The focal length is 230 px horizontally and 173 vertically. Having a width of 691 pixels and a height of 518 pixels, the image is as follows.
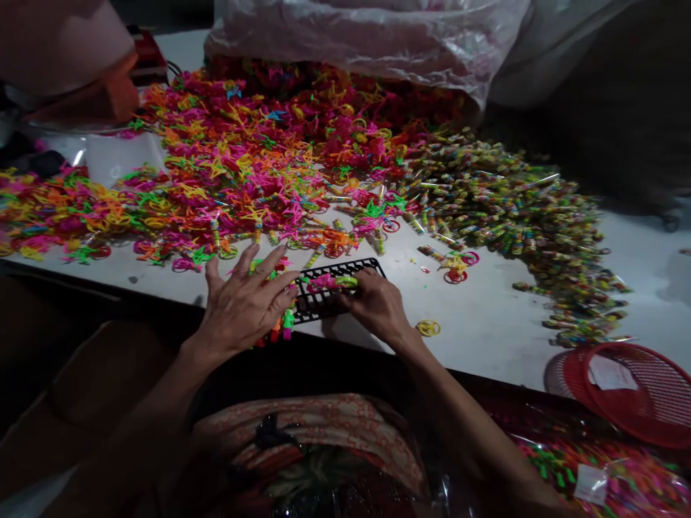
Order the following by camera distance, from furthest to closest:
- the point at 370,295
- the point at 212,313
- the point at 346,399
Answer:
the point at 346,399 → the point at 370,295 → the point at 212,313

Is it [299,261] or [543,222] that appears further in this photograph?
[543,222]

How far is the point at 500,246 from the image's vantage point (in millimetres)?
446

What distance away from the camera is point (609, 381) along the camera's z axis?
0.374 meters

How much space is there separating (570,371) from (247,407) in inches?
17.87

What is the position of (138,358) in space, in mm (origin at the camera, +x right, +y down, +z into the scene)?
(-415, 267, 402)

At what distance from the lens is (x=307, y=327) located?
13.40 inches

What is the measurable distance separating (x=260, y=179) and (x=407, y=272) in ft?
1.078

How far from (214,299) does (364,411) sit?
0.979ft

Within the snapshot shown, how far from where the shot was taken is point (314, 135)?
48.9 centimetres

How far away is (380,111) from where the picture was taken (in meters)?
0.493

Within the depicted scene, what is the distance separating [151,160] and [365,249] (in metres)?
0.498

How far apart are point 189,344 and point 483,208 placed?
51.7 cm

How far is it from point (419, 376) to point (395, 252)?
24.2cm

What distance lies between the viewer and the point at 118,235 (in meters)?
0.358

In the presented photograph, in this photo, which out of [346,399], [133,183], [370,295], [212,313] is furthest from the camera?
[133,183]

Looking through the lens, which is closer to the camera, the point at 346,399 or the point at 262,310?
the point at 262,310

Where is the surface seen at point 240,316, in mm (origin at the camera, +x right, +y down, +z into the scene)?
(-103, 75, 210)

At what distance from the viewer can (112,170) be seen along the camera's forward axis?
38.0 centimetres

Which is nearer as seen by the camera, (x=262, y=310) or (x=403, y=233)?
(x=262, y=310)

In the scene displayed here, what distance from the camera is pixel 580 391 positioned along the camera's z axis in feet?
1.118

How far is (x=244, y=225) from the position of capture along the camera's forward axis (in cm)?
39.3

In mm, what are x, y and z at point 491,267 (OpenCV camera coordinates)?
(250, 21, 443)
